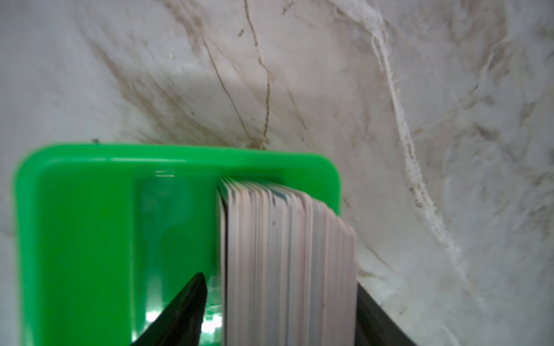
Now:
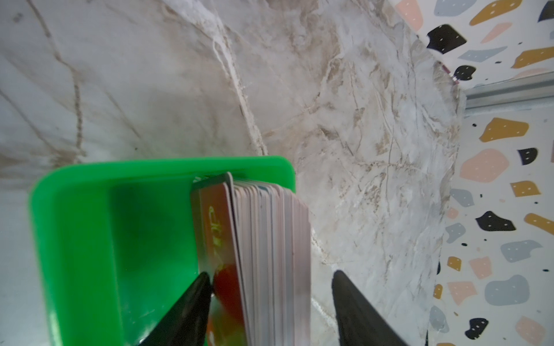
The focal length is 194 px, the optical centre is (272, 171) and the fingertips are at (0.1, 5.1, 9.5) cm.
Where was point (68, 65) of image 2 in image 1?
[265, 67]
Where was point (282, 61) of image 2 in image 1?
[437, 51]
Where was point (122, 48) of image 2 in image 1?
[301, 50]
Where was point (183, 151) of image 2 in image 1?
[338, 144]
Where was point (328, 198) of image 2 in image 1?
[479, 212]
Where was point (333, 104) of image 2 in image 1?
[493, 98]
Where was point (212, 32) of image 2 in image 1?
[373, 27]
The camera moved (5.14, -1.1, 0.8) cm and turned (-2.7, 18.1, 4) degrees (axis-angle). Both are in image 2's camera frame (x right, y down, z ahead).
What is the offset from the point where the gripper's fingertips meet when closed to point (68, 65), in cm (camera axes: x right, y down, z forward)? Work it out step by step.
Same point in image 1: (265, 67)
Lens distortion: small
Corrected for the turn = (265, 67) rotated by (2.7, -18.1, -4) degrees = (191, 50)
Disparity in x = 191 - 68 = 123 px
Pixels from centre = 191 - 272 = -81 px
Depth = (focal length · move right - pixels from centre · move ahead) / disparity = (194 · 5.14 - (-81) · 0.8) / 123 = (997.16 - (-64.8)) / 123 = 1061.96 / 123 = 8.6 cm
Right of the camera ≈ -9.1 cm
Down from the camera ≈ -4.4 cm
Offset = (right, down, depth) - fingertips = (-9.1, -4.4, 8.6) - (0.1, 5.1, 9.5) = (-9.2, -9.5, -0.9) cm
Between the fingers? no
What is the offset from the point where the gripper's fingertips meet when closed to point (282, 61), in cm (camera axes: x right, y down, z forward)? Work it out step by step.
Same point in image 1: (437, 51)
Lens distortion: small
Corrected for the turn = (437, 51) rotated by (2.7, -18.1, -4) degrees = (347, 53)
Disparity in x = 347 - 282 = 65 px
Pixels from centre = 347 - 272 = 75 px
Depth = (focal length · move right - pixels from centre · move ahead) / disparity = (194 · 5.14 - 75 · 0.8) / 65 = (997.16 - 60) / 65 = 937.16 / 65 = 14.4 cm
Right of the camera ≈ 0.7 cm
Down from the camera ≈ -7.6 cm
Offset = (right, down, depth) - fingertips = (0.7, -7.6, 14.4) - (0.1, 5.1, 9.5) = (0.6, -12.7, 4.9) cm
Between the fingers? no
